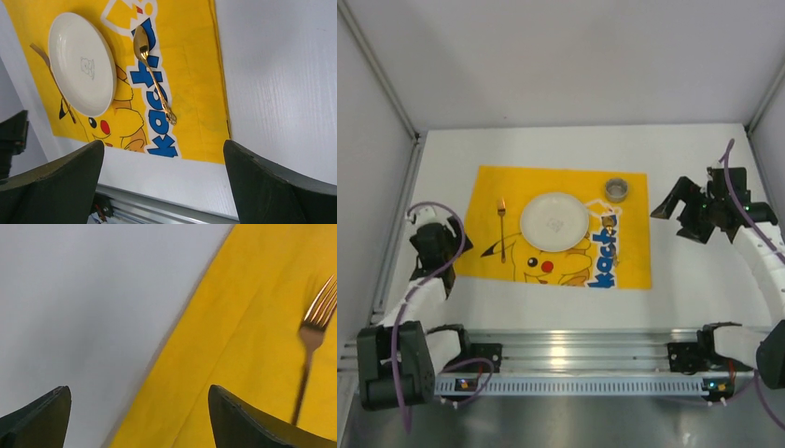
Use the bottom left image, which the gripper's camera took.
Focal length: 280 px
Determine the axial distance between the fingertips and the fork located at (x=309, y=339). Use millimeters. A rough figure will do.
80 mm
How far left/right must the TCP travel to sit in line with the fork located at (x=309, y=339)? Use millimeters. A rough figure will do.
141 mm to the right
